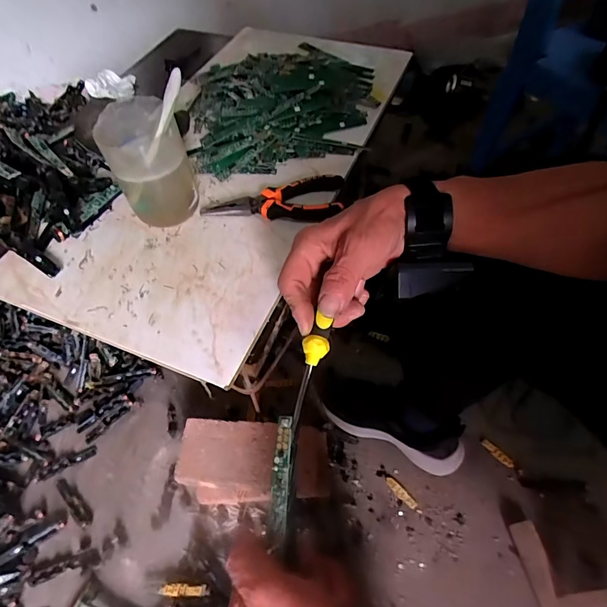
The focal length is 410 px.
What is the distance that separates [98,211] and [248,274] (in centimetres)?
19.0

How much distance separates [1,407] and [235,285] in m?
0.659

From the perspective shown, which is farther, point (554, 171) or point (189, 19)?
point (189, 19)

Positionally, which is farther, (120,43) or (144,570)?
(120,43)

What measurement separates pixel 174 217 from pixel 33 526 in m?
0.596

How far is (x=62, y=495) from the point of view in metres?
0.713

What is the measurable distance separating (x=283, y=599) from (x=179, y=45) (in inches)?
28.58

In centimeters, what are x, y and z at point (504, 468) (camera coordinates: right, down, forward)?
(34.5, 28.3, 70.8)

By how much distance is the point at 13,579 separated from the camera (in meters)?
0.633

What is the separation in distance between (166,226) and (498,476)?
66.2cm

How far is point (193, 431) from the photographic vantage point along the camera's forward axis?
27.04 inches

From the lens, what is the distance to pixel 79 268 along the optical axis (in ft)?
1.395

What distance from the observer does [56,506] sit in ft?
2.310

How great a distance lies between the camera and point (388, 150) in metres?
1.035

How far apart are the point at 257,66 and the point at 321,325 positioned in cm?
42.8

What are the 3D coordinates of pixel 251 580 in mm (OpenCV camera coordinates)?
(-29, 155, 232)

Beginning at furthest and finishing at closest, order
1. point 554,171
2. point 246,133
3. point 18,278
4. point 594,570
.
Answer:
point 594,570 > point 246,133 > point 18,278 > point 554,171

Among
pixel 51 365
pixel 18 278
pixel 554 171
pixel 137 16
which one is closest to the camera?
pixel 554 171

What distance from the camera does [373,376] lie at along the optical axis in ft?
2.560

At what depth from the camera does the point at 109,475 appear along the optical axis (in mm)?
736

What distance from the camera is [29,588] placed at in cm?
63.2

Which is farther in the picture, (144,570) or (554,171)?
(144,570)

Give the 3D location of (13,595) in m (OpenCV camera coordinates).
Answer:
(-0.437, 0.440, 0.625)
